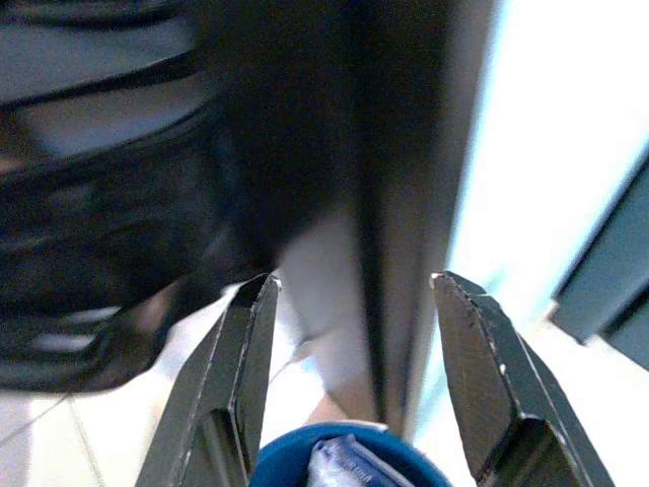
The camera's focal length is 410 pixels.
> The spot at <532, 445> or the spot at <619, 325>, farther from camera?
The spot at <619, 325> is deeper.
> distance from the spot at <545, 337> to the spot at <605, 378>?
Best guess: 12.7 centimetres.
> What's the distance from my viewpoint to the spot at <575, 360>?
About 84.5 centimetres from the camera.
